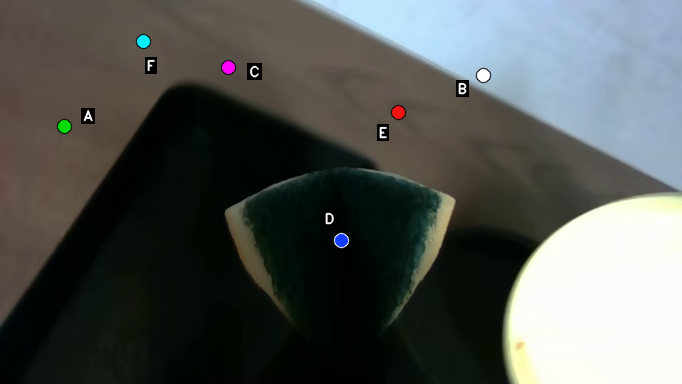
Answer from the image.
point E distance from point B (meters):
0.151
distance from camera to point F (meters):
0.314
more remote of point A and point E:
point E
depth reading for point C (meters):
0.339
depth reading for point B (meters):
0.461
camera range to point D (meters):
0.079
